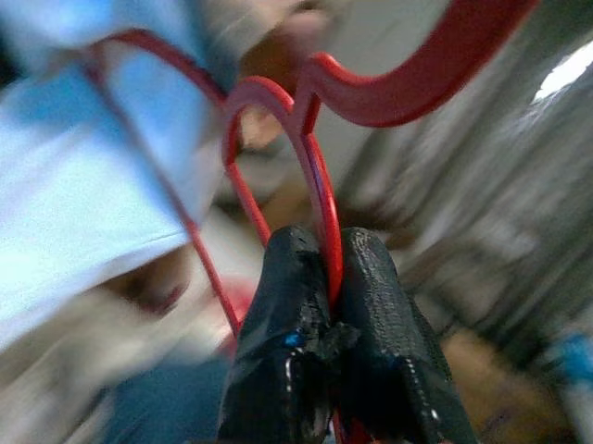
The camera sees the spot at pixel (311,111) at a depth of 71 mm.
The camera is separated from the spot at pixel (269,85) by 86 mm.
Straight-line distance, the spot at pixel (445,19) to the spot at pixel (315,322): 52 mm.
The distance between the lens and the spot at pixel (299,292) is 65 mm.
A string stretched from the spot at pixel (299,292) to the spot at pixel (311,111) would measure 34 mm.
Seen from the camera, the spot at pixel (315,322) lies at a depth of 61 mm.
